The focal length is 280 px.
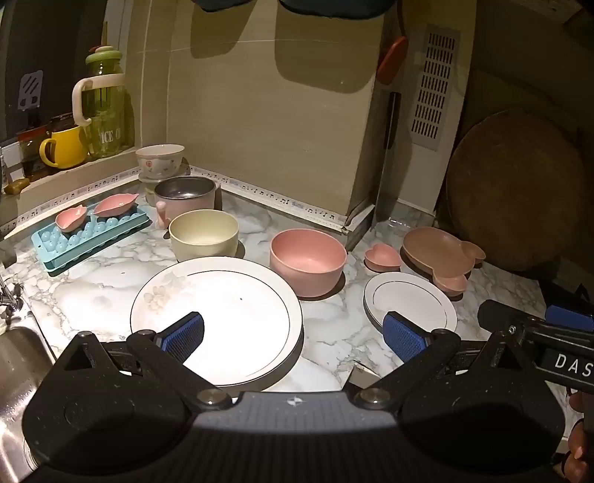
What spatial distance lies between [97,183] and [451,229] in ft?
2.794

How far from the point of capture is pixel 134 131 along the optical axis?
1.803ft

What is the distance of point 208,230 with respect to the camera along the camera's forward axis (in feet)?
1.544

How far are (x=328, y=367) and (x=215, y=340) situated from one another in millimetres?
135

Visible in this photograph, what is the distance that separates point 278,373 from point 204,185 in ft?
1.352

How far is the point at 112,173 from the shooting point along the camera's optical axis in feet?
1.697

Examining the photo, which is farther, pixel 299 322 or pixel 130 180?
pixel 130 180

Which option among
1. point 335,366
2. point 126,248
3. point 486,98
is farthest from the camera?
point 486,98

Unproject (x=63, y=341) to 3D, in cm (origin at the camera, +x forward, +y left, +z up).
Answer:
(25.2, 29.8, -12.2)

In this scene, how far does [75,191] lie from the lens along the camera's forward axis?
44.6cm

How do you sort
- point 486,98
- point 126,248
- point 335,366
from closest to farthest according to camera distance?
point 335,366
point 126,248
point 486,98

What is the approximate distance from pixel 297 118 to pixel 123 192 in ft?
1.402

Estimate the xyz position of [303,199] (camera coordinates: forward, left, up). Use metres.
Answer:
(0.497, -0.018, 0.085)

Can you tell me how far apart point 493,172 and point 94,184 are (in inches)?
34.11

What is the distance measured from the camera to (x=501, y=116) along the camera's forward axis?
0.407 meters

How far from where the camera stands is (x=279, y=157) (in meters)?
0.483

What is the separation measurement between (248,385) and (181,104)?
0.589 m

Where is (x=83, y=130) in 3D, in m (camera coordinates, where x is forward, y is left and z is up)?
(0.417, 0.438, 0.243)

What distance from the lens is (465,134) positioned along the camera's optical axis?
472 millimetres

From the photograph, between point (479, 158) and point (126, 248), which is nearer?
point (126, 248)

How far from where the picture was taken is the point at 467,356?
0.077 m

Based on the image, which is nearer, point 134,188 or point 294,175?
point 294,175

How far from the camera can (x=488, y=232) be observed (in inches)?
20.87
